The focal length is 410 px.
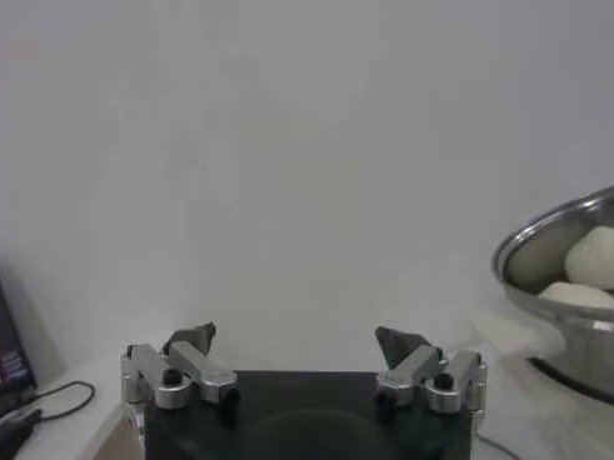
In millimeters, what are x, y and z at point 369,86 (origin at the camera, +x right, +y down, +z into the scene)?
(95, -220, 645)

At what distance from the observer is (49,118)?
2.236 feet

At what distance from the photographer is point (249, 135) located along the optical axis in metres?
0.66

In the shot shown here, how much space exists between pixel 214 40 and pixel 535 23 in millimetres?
479

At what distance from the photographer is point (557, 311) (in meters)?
0.30

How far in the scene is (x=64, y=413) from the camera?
52.2 centimetres

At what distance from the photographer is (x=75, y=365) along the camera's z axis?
2.393 feet

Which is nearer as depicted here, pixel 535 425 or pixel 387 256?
pixel 535 425

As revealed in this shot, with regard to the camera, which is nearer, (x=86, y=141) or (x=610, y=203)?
(x=610, y=203)

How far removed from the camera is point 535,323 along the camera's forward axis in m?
0.33

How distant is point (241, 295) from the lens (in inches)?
27.34

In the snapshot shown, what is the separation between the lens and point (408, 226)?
667 millimetres

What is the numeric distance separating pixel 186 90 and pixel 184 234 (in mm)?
236

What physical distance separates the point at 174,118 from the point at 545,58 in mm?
572

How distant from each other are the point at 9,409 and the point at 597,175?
100.3 cm

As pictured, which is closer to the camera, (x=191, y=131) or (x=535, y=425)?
(x=535, y=425)

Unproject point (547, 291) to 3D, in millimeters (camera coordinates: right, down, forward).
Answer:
(208, 54, 370)
